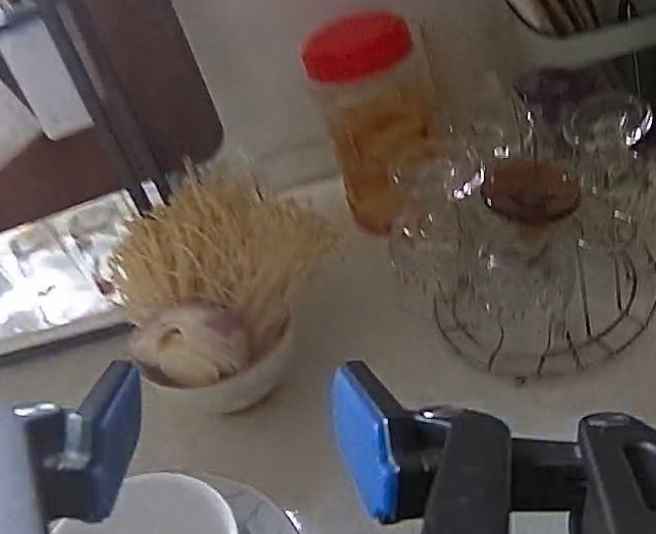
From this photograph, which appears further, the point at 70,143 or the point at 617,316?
the point at 70,143

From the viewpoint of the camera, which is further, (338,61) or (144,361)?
(338,61)

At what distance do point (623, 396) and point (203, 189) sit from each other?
1.067 feet

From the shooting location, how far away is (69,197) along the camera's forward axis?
0.612m

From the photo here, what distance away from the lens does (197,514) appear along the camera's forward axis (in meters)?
0.386

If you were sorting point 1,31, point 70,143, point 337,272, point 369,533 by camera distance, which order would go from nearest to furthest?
point 369,533 < point 1,31 < point 70,143 < point 337,272

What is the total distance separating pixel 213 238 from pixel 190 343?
88 mm

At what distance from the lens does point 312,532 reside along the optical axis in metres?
0.440

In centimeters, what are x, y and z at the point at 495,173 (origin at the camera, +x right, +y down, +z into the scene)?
(9.9, -5.3, 43.5)

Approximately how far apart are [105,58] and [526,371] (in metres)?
0.388

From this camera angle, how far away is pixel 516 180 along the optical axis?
427mm

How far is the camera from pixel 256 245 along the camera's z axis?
0.516 metres

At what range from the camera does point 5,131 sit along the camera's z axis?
21.10 inches

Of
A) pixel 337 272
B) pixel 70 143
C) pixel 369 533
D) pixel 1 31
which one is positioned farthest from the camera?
pixel 337 272

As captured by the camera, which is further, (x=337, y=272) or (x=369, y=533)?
(x=337, y=272)

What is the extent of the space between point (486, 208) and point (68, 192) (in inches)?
14.32

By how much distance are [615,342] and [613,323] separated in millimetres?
13

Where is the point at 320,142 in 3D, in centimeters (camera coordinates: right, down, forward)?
(-0.7, -11.8, 70.5)

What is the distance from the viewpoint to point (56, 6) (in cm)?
48.0

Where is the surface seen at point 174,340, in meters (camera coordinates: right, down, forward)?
(-0.097, 0.048, 0.473)

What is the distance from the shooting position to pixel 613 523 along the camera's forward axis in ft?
0.229

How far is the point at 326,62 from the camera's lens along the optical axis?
581 millimetres

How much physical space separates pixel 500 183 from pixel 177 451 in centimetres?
28.7
